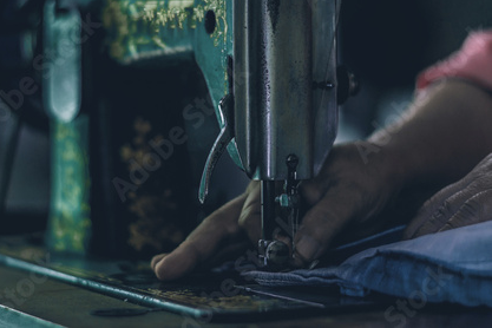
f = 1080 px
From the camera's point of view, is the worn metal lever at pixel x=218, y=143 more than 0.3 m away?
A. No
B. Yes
B. Yes

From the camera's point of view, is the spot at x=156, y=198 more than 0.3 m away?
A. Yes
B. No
A. Yes

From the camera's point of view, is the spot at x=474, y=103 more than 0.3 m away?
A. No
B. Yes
B. Yes

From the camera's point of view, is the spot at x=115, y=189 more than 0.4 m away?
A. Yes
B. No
A. Yes

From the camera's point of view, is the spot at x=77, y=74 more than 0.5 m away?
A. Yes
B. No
A. Yes

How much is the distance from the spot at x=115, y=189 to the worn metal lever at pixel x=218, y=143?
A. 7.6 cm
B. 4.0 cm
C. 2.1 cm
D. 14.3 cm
D. 14.3 cm

